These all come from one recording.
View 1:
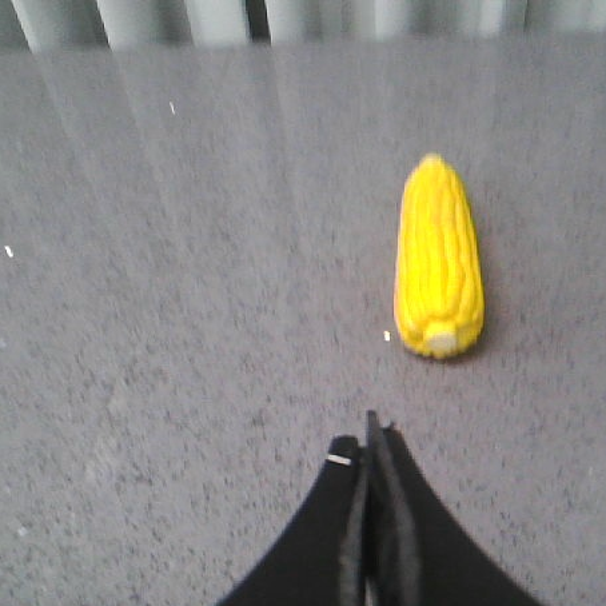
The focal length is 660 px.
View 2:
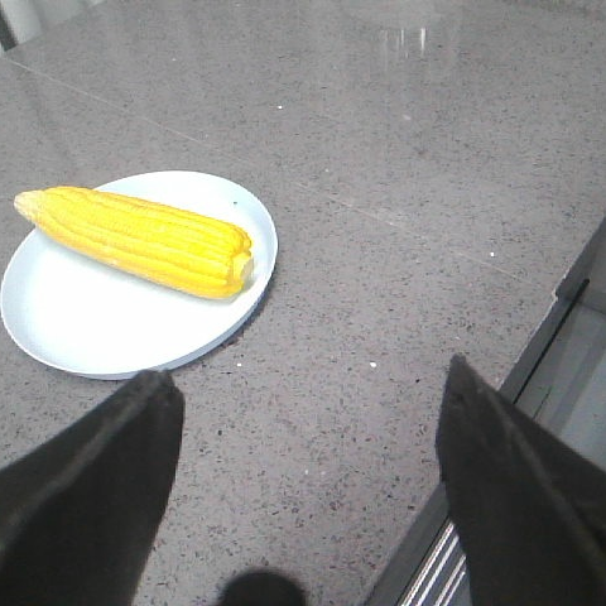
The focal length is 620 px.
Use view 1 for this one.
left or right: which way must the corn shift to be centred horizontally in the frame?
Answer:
Left
